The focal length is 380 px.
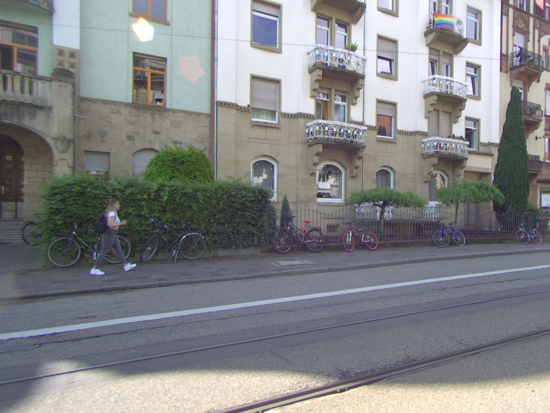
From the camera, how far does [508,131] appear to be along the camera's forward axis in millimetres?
17746

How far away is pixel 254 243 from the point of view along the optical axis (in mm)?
11553

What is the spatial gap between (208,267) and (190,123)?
30.0ft

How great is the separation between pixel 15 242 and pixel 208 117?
8.13m

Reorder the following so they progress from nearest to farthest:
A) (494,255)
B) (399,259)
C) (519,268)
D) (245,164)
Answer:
1. (519,268)
2. (399,259)
3. (494,255)
4. (245,164)

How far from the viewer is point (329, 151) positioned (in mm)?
19184

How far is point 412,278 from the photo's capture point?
25.5 feet

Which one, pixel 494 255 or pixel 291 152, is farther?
pixel 291 152

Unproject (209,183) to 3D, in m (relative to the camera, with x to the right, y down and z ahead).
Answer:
(-1.84, -0.62, 11.06)

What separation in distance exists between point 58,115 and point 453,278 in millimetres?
12711

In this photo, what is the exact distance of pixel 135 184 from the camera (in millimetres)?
10218

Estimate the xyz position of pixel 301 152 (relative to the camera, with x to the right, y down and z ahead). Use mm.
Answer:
(1305, -2534, 18493)

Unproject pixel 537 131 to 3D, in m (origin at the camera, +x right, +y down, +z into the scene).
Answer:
(20.17, -5.53, 27.19)

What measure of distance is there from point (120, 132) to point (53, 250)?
7.25 meters

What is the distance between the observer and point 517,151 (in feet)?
57.5

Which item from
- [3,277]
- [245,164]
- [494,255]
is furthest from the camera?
[245,164]

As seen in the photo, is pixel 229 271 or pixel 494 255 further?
pixel 494 255

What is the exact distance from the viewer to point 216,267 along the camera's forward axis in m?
9.15

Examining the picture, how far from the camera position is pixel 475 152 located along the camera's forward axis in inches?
943

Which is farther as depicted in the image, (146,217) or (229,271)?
(146,217)

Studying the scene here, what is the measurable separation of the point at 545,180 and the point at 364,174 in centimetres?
1770

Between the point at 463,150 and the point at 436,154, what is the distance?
2431mm

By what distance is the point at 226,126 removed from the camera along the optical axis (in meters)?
17.1
